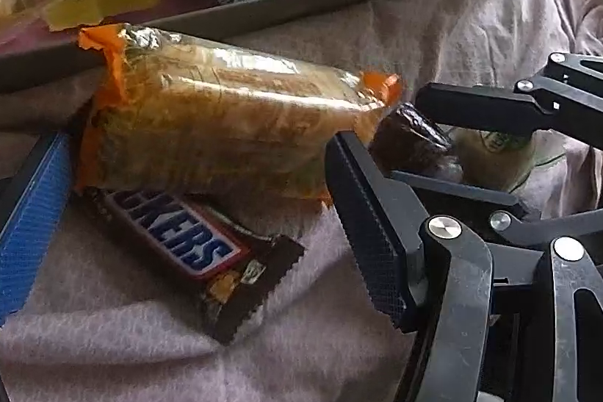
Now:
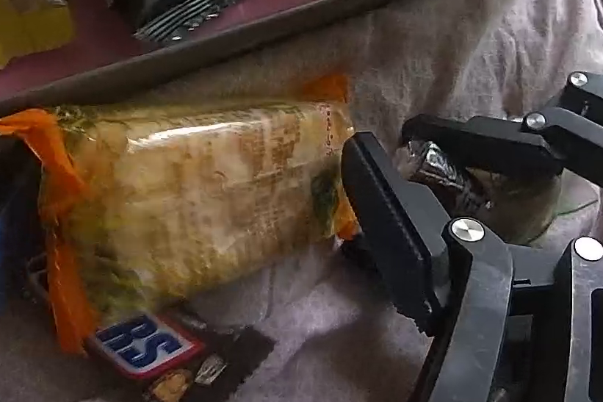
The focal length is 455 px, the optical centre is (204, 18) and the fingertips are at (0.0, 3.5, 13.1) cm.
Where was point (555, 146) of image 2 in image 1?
[543, 103]
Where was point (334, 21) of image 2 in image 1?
[343, 6]
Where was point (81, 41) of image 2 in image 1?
[164, 4]
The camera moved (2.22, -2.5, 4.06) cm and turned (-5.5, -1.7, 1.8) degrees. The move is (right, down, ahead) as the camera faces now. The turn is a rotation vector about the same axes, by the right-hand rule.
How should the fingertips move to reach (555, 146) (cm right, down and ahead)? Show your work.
Same point in image 1: (543, 103)
Lens distortion: too large to triangulate
Depth ≈ 11.1 cm
Right of the camera ≈ 11.5 cm
Down from the camera ≈ 4.2 cm
From the fingertips = (right, down, depth) - fingertips = (11.5, 4.2, 11.1) - (0.0, 3.5, 13.1) = (11.5, 0.7, -2.0) cm
Would closing now pinch that exact spot? no
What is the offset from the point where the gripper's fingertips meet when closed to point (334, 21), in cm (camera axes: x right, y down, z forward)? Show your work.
Same point in image 1: (343, 6)
Lens distortion: small
Without the rotation = (343, 6) rotated by (5.5, 1.7, -1.8) degrees = (358, -43)
Parallax in y = -43 - 21 = -64 px
Pixels from centre = -43 - 18 = -61 px
Depth = (focal length × move down - pixels from centre × move ahead) / parallax = (455 × (-2.5) - (-61) × 4.06) / (-64) = (-1137.5 - (-247.66)) / (-64) = -889.84 / (-64) = 13.9 cm
Right of the camera = (x - centre x) × depth / focal length = (334 - 204) × 13.9 / 455 = 4.0 cm
Down from the camera = (y - centre y) × depth / focal length = (21 - 18) × 13.9 / 455 = 0.1 cm
From the fingertips = (right, down, depth) - fingertips = (4.0, 0.1, 13.9) - (0.0, 3.5, 13.1) = (4.0, -3.4, 0.8) cm
Would closing now pinch that exact spot? no
